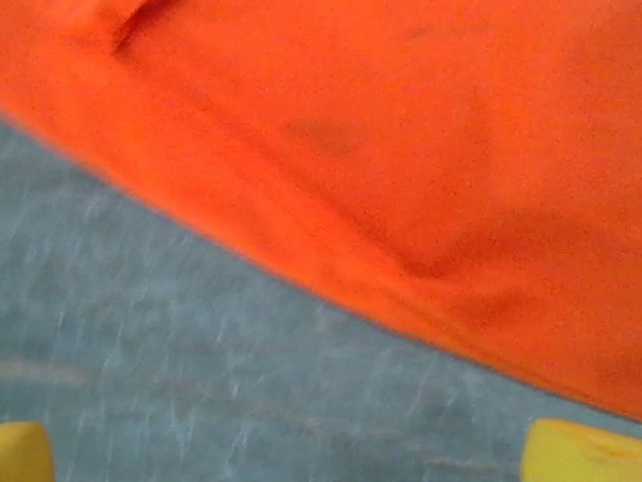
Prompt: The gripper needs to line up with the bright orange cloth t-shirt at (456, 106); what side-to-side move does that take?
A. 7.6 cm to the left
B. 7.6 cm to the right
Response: B

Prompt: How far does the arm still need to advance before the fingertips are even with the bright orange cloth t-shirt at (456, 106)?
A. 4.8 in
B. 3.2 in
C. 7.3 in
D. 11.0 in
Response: C

